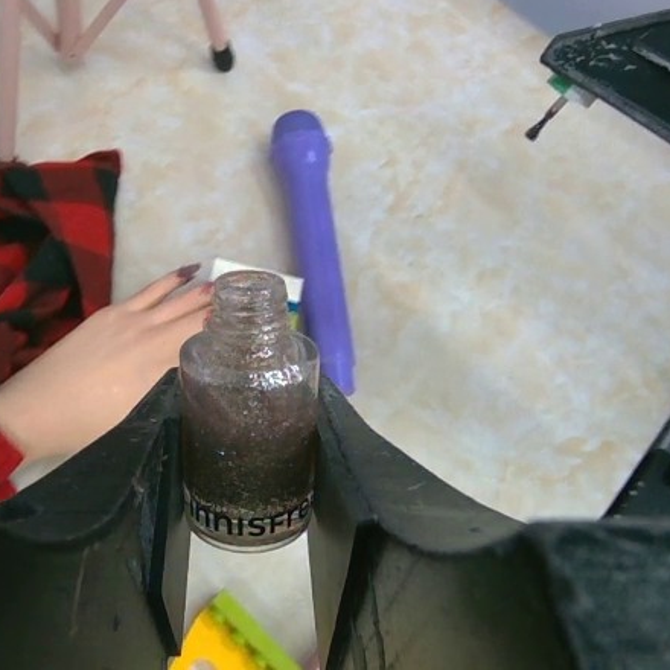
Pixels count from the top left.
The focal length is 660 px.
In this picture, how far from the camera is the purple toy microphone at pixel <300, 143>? 50.8 cm
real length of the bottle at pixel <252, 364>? 4.8 cm
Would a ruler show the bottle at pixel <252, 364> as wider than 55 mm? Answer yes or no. no
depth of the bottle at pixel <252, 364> 10.4 cm
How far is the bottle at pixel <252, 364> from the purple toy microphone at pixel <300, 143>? 42.8 cm
